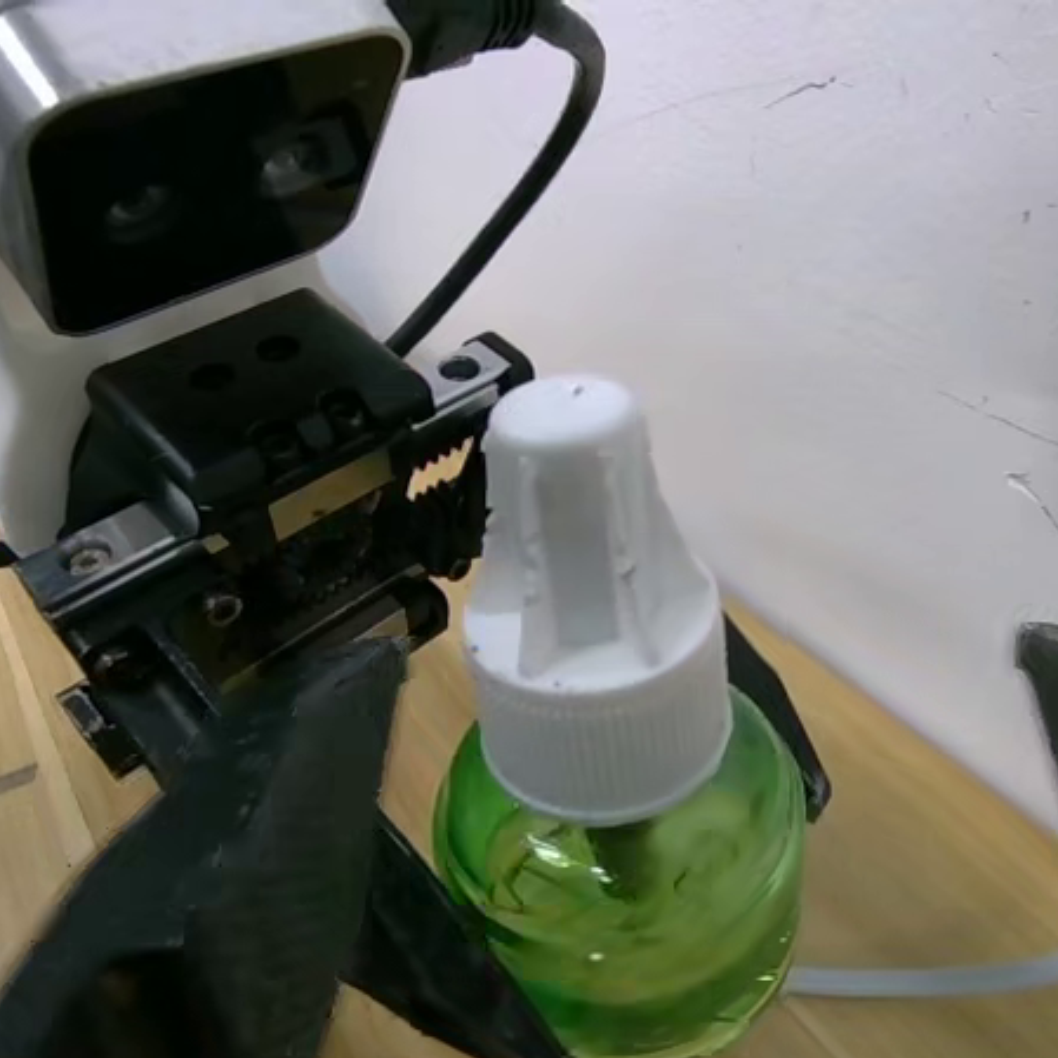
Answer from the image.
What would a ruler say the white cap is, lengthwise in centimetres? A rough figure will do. 4 cm
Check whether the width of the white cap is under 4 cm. yes
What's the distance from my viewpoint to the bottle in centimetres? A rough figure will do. 10 cm
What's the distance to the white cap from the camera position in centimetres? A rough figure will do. 9 cm
